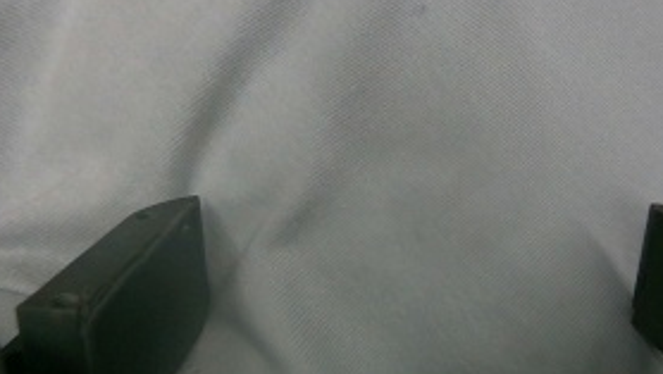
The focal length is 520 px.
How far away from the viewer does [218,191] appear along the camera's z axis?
11.7 cm

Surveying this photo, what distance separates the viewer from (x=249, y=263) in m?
0.114

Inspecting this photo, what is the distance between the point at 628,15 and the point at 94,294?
0.478 feet

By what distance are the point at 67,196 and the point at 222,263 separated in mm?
36

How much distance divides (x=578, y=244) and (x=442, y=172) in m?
0.034

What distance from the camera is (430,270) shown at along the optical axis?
11.2 centimetres

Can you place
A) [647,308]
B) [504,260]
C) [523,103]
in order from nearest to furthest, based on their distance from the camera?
[647,308] < [504,260] < [523,103]

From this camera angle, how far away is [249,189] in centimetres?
11.6

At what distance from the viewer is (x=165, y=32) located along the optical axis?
140 millimetres

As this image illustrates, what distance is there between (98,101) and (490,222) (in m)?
0.095

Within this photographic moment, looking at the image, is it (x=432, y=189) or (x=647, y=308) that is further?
(x=432, y=189)

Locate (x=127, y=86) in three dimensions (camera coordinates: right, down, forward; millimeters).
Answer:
(-52, -26, 139)

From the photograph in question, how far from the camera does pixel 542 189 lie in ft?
0.376

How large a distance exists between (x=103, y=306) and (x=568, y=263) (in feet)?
0.300

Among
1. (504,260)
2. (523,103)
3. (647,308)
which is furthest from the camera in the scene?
(523,103)

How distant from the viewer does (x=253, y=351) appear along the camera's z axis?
0.356 feet

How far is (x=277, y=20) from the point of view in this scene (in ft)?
0.458

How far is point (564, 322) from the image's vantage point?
10.8cm

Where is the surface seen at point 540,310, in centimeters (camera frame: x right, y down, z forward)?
(4.5, 2.7, 10.8)

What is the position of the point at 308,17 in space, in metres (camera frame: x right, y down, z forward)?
(-0.006, -0.045, 0.140)

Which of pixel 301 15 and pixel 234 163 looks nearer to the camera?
pixel 234 163

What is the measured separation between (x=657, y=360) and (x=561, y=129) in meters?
0.056

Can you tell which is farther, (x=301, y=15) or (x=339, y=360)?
(x=301, y=15)
